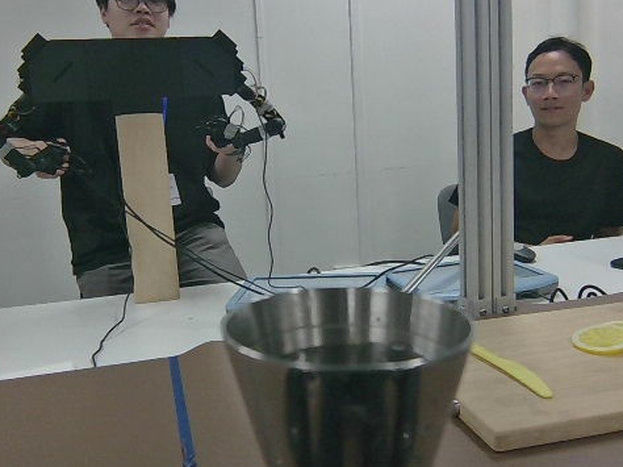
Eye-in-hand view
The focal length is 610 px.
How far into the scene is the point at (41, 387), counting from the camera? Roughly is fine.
Around 0.64 m.
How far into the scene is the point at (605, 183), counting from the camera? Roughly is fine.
Around 1.84 m.
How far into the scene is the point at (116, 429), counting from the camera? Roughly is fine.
Around 0.55 m.
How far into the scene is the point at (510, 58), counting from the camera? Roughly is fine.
Around 0.73 m.
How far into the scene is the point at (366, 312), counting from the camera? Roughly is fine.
Around 0.18 m.
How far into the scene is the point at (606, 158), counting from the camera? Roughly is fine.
Around 1.84 m.
